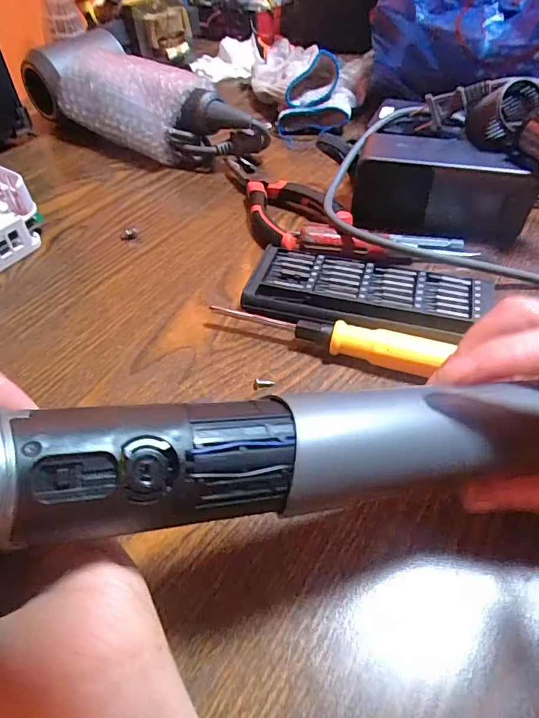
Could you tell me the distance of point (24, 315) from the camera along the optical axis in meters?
0.313

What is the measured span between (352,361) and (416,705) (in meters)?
0.164

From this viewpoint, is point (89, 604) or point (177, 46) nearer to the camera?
point (89, 604)

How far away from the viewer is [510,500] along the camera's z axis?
7.06 inches

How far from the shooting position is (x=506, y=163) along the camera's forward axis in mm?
327

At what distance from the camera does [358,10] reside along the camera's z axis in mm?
696

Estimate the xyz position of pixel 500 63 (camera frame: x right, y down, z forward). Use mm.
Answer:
(191, -244, 382)

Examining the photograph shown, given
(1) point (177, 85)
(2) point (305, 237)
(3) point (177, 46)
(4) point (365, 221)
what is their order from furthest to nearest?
1. (3) point (177, 46)
2. (1) point (177, 85)
3. (4) point (365, 221)
4. (2) point (305, 237)

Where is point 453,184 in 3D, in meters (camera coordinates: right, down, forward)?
(0.135, -0.128, 0.340)

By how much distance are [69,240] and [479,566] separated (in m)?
0.352

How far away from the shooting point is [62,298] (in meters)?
0.321

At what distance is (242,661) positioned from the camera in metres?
0.177

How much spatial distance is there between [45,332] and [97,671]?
23.8cm

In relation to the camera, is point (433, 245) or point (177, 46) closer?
point (433, 245)

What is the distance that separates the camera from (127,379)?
272mm

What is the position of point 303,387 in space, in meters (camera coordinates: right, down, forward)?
(0.020, 0.017, 0.268)

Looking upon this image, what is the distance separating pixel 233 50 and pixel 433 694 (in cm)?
74.4

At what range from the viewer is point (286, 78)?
1.711ft

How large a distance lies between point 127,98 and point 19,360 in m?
0.286

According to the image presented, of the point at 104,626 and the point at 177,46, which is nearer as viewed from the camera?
the point at 104,626

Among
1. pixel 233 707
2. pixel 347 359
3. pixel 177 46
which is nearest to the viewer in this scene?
pixel 233 707

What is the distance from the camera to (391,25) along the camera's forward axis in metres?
0.454

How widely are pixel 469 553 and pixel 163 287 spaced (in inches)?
9.65
